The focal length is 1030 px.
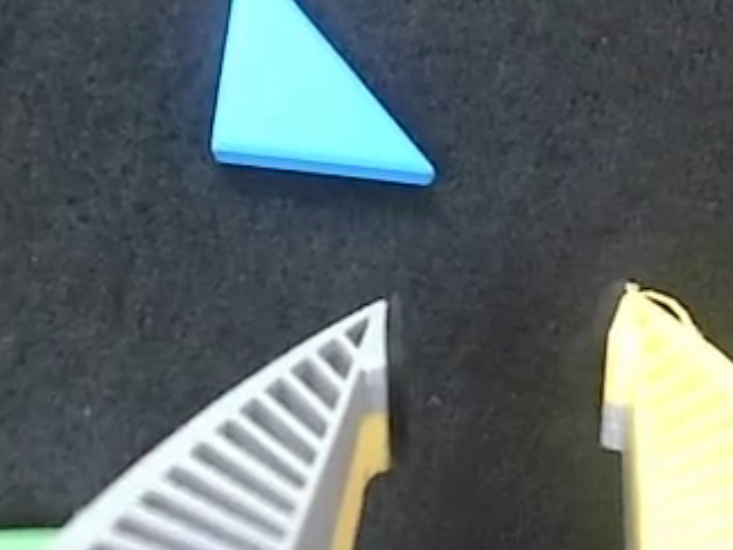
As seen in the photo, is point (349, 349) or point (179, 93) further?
point (179, 93)

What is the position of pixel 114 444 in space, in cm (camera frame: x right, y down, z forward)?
(-3.6, 2.4, 15.7)

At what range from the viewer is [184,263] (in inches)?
6.36

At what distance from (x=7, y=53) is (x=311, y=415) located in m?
0.087

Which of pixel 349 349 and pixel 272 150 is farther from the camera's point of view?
pixel 272 150

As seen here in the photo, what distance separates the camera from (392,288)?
162 mm

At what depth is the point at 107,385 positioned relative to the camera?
0.519 feet

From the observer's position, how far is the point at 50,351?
159 millimetres

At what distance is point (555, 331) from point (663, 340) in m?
0.042

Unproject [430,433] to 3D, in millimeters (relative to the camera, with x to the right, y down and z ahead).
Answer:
(10, 24, 160)

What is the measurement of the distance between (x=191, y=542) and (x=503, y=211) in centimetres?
8.6

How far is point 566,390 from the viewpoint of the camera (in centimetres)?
16.1

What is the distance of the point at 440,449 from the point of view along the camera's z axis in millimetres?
159

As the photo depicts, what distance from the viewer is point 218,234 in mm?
162

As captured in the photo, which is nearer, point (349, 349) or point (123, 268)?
point (349, 349)

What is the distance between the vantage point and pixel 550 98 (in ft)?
0.552

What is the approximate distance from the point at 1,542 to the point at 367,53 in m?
0.089
